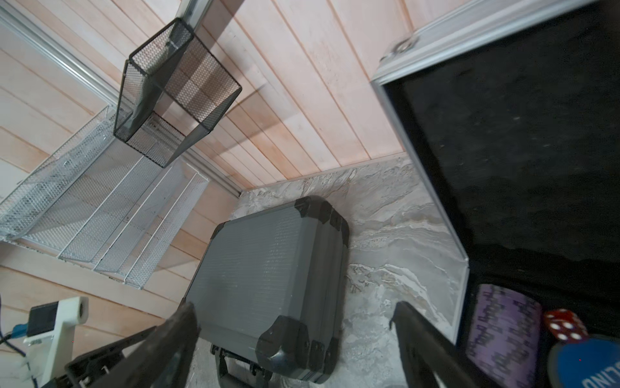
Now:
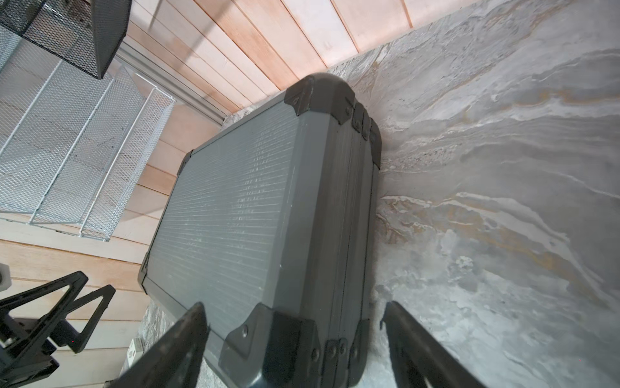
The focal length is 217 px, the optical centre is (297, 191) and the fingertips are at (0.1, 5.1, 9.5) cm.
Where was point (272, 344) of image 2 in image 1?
[286, 334]
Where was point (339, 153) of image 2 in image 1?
[323, 239]
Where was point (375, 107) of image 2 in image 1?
[347, 207]
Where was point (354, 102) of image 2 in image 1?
[331, 210]
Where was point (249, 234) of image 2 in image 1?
[273, 280]
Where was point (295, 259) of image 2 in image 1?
[299, 293]
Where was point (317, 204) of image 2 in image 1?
[310, 266]
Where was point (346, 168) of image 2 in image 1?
[326, 247]
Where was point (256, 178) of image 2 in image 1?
[277, 249]
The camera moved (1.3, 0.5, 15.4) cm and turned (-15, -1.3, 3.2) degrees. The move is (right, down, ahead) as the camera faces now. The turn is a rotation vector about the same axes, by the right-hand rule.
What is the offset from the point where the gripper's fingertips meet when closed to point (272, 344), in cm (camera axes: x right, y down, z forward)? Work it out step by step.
Match in image 1: (286, 334)
Lens distortion: small, but non-square pixels can throw off triangulation
Depth ~ 11.3 cm
Right of the camera ~ -1.3 cm
Down from the camera ~ 7.5 cm
Offset = (right, down, depth) - fingertips = (-1.3, 7.5, 11.3) - (0.1, 5.1, 9.5) = (-1.4, 2.4, 1.8) cm
Between the fingers? no
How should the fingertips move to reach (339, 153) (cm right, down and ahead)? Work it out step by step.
Match in image 1: (323, 239)
Lens distortion: small, but non-square pixels can throw off triangulation
Depth ~ 15.3 cm
Right of the camera ~ 3.0 cm
Down from the camera ~ -2.5 cm
Offset = (right, down, depth) - fingertips = (3.0, -2.5, 15.3) - (0.1, 5.1, 9.5) = (2.9, -7.6, 5.8) cm
Between the fingers? no
